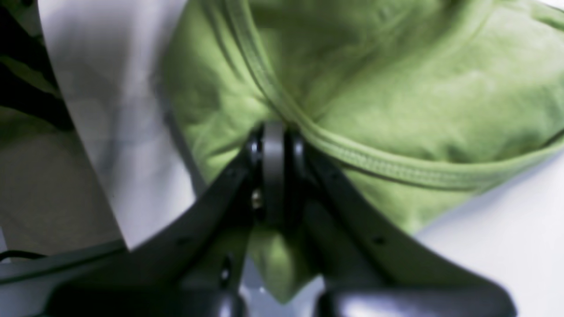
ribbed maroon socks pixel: No ribbed maroon socks in this image
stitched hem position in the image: 374,160
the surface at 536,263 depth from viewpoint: 12.3 centimetres
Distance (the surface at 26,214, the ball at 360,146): Can't see any ball
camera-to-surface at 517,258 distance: 12.4 centimetres
